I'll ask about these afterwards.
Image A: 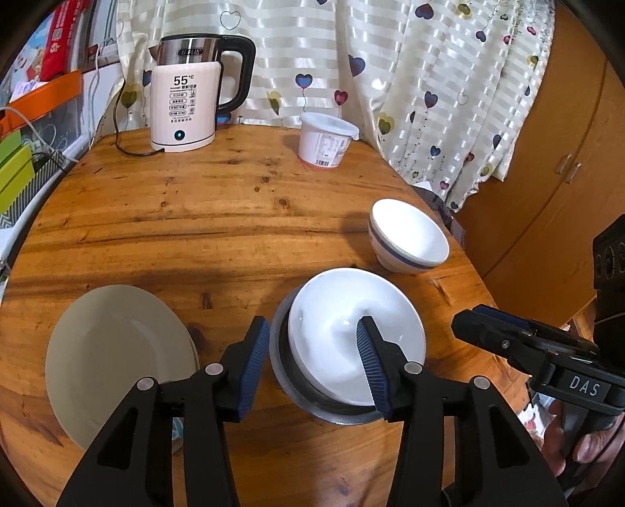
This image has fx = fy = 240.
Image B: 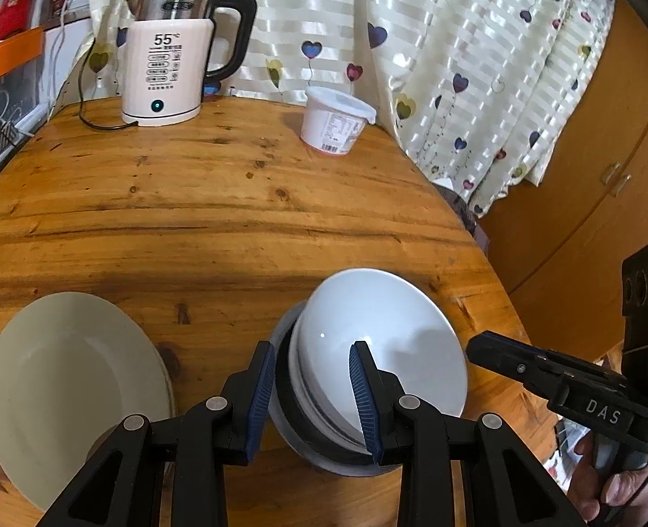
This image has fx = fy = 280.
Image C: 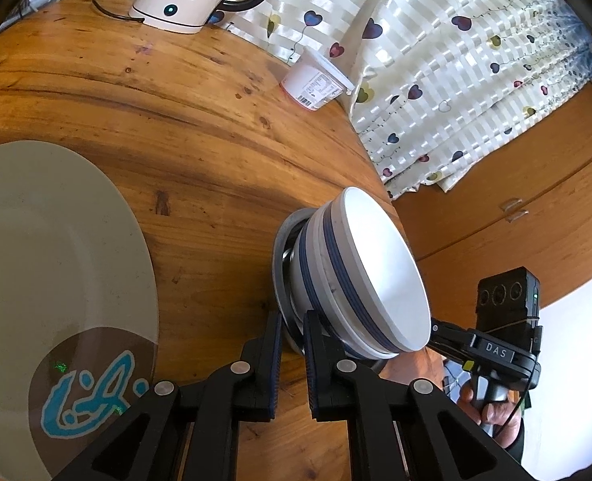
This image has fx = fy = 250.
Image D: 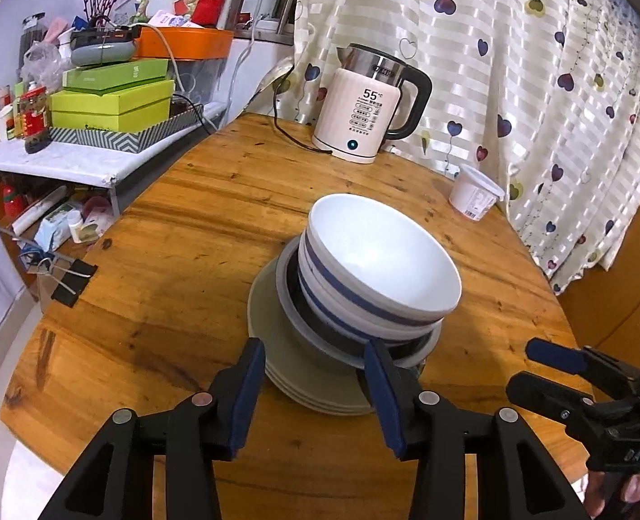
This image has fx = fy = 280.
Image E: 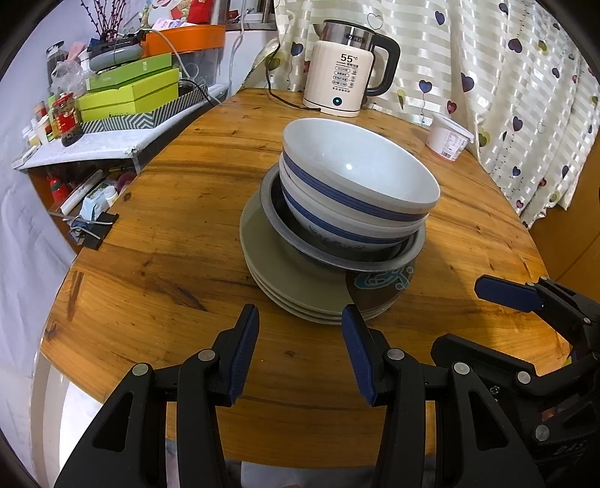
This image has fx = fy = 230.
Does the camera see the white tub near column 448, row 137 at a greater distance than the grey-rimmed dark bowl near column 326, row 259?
yep
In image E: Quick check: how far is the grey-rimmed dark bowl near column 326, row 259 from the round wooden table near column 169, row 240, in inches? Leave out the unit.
6.0
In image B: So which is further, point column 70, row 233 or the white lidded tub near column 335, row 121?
white lidded tub near column 335, row 121
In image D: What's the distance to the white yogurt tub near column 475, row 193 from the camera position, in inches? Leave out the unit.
19.3
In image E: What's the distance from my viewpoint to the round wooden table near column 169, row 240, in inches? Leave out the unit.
7.6
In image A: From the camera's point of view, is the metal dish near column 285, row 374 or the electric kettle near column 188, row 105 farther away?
electric kettle
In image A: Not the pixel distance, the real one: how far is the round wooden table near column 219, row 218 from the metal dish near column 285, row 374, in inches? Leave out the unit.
8.4
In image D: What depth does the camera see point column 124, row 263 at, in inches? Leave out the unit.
8.5
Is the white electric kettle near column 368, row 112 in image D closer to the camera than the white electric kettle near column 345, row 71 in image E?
nope
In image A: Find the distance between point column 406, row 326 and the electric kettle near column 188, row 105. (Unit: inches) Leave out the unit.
18.3
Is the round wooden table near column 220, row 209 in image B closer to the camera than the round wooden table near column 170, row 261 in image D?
nope
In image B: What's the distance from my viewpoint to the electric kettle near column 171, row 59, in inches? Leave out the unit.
10.8
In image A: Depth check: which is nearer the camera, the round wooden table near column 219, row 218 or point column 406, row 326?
point column 406, row 326
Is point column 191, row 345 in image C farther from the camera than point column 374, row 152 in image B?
nope
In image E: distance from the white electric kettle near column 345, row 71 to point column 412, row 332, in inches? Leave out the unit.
19.6
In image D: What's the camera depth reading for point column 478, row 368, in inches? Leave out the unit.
9.8
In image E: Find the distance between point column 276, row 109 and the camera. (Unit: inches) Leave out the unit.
16.9
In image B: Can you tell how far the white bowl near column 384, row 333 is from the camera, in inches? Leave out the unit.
6.7
